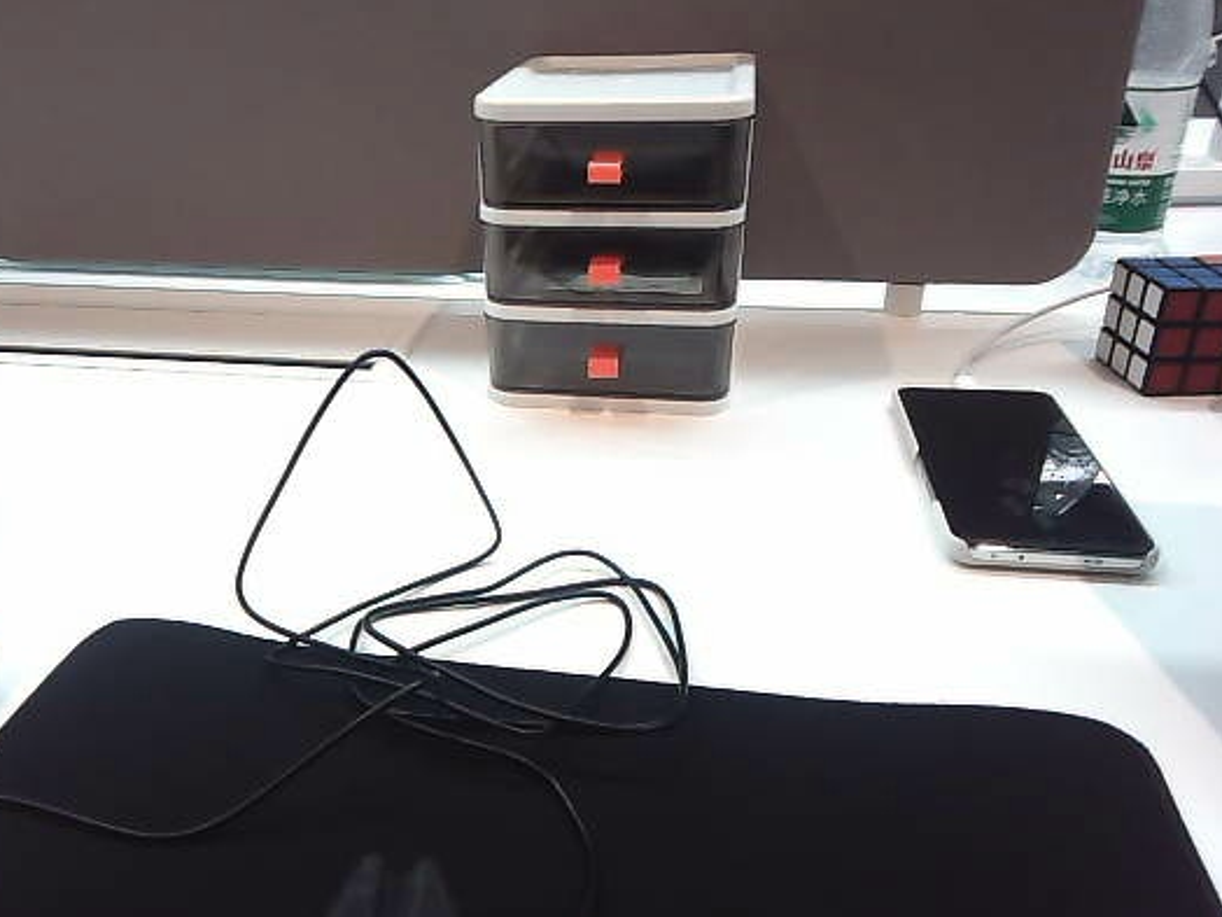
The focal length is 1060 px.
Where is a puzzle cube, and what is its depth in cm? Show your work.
Location: (1169, 323)
Opposite edges: (1163, 257), (1163, 395)
Apparent size = 395 - 257 = 138 px
Physical size ≈ 7.2 cm
Distance from the camera = focal length · physical size / apparent size = 1060 · 7.2 / 138 = 55.3 cm
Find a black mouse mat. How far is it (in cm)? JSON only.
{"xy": [861, 873], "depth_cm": 28.1}
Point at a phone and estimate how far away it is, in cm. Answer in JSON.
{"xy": [1022, 481], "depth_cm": 45.6}
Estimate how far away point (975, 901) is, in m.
0.27
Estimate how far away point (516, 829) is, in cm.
29.9
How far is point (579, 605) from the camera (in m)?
0.40
